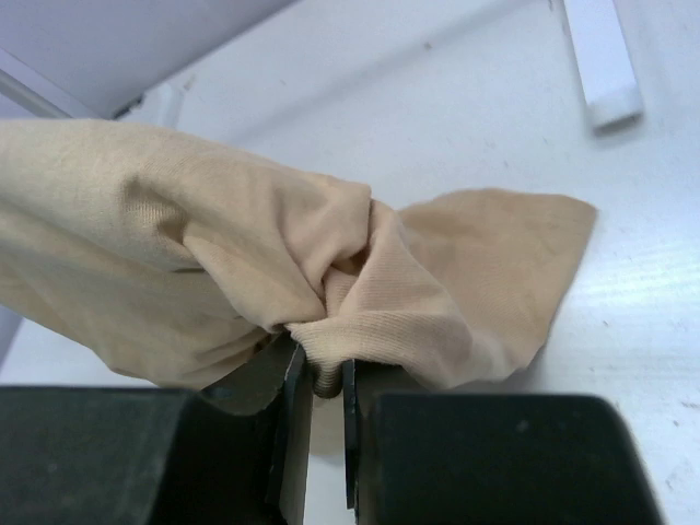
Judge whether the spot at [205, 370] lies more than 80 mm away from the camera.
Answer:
Yes
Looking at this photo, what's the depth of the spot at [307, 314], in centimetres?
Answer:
10.8 cm
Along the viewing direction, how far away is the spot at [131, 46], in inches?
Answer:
29.3 in
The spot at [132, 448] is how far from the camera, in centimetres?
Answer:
3.2 cm
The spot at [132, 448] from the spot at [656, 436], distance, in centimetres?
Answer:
24.9 cm
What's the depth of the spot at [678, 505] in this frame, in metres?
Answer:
0.192 m
